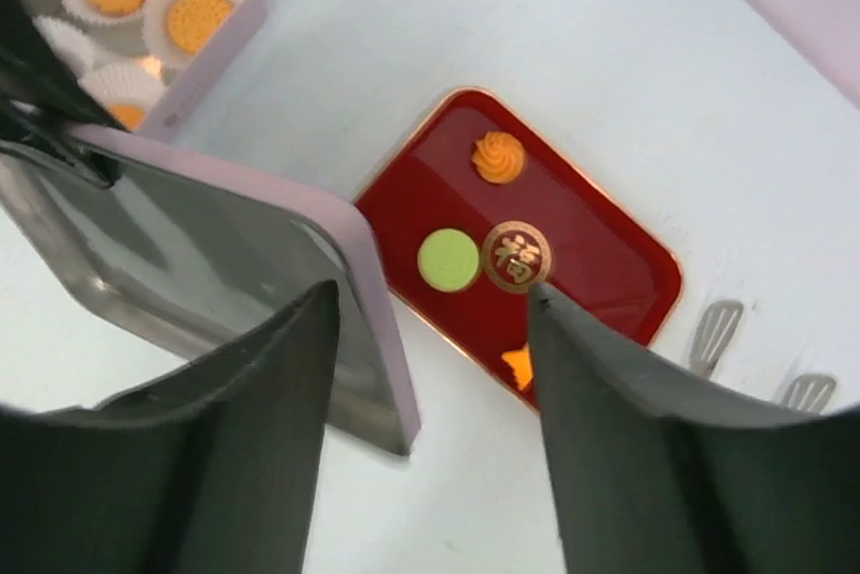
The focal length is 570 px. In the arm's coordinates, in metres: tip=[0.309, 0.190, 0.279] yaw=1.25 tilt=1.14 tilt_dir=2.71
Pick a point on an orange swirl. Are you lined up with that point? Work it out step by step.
Orange swirl: pixel (498, 159)
Where the gripper would land if lowered vertically: (352, 338)
Error right in the image ≈ 0.106 m
Error up in the image ≈ 0.132 m
Image right, in the arm's axes = (cos(yaw), sin(yaw)) = (cos(1.25), sin(1.25)) = (0.315, 0.949)
Image up, in the arm's axes = (-sin(yaw), cos(yaw)) = (-0.949, 0.315)
Move = error right × image right + error up × image up = 0.106 × (0.315, 0.949) + 0.132 × (-0.949, 0.315) = (-0.092, 0.142) m
Target = tip + move = (0.309, 0.190) + (-0.092, 0.142) = (0.217, 0.332) m
Distance to move = √((-0.092)² + 0.142²) = 0.169 m
Lined up (within 0.02 m)? 0.169 ≥ 0.02, so no
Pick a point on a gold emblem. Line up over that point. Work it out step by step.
Gold emblem: pixel (514, 252)
Where the gripper would land if lowered vertically: (352, 338)
Error right in the image ≈ 0.121 m
Error up in the image ≈ 0.063 m
Image right, in the arm's axes = (cos(yaw), sin(yaw)) = (cos(1.25), sin(1.25)) = (0.315, 0.949)
Image up, in the arm's axes = (-sin(yaw), cos(yaw)) = (-0.949, 0.315)
Move = error right × image right + error up × image up = 0.121 × (0.315, 0.949) + 0.063 × (-0.949, 0.315) = (-0.022, 0.135) m
Target = tip + move = (0.309, 0.190) + (-0.022, 0.135) = (0.287, 0.325) m
Distance to move = √((-0.022)² + 0.135²) = 0.137 m
Lined up before the move (within 0.02 m)? 0.137 ≥ 0.02, so no
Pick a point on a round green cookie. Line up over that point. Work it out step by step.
Round green cookie: pixel (450, 257)
Where the gripper would land if lowered vertically: (352, 338)
Error right in the image ≈ 0.068 m
Error up in the image ≈ 0.057 m
Image right, in the arm's axes = (cos(yaw), sin(yaw)) = (cos(1.25), sin(1.25)) = (0.315, 0.949)
Image up, in the arm's axes = (-sin(yaw), cos(yaw)) = (-0.949, 0.315)
Move = error right × image right + error up × image up = 0.068 × (0.315, 0.949) + 0.057 × (-0.949, 0.315) = (-0.033, 0.082) m
Target = tip + move = (0.309, 0.190) + (-0.033, 0.082) = (0.276, 0.272) m
Distance to move = √((-0.033)² + 0.082²) = 0.088 m
Lined up before the move (within 0.02 m)? 0.088 ≥ 0.02, so no
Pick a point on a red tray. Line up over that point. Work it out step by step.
Red tray: pixel (598, 257)
Where the gripper would land if lowered vertically: (352, 338)
Error right in the image ≈ 0.191 m
Error up in the image ≈ 0.062 m
Image right, in the arm's axes = (cos(yaw), sin(yaw)) = (cos(1.25), sin(1.25)) = (0.315, 0.949)
Image up, in the arm's axes = (-sin(yaw), cos(yaw)) = (-0.949, 0.315)
Move = error right × image right + error up × image up = 0.191 × (0.315, 0.949) + 0.062 × (-0.949, 0.315) = (0.001, 0.201) m
Target = tip + move = (0.309, 0.190) + (0.001, 0.201) = (0.310, 0.391) m
Distance to move = √(0.001² + 0.201²) = 0.201 m
Lined up before the move (within 0.02 m)? 0.201 ≥ 0.02, so no
